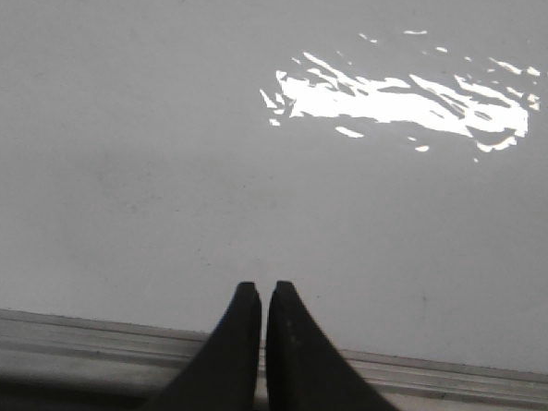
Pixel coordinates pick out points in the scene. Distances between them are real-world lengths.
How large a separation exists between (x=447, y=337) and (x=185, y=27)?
0.484 feet

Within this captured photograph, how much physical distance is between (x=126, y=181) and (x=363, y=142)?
0.090m

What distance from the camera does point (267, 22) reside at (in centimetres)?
17.1

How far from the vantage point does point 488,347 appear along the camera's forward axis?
0.168 meters

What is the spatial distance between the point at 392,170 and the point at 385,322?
2.21 inches

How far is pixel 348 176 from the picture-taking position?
0.172 metres

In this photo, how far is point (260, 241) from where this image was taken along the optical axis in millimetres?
165

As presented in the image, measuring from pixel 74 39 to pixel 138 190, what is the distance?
0.060 metres

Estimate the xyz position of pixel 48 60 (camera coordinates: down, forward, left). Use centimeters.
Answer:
(-5.3, 16.4, 8.2)

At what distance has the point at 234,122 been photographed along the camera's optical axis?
168 mm

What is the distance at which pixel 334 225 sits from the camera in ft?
0.553

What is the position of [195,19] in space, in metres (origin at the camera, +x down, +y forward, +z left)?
(-0.070, 0.168, 0.029)

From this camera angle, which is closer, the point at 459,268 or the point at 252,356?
the point at 252,356

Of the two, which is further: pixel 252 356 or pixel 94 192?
pixel 94 192

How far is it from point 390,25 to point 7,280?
0.557ft

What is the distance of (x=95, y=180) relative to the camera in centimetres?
16.5

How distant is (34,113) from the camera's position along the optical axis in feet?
0.536

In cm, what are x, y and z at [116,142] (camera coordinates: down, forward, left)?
(-2.3, 16.5, 5.7)

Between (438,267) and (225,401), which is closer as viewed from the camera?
(225,401)

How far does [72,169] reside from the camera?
165 mm

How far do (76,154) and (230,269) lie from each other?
7.0 centimetres
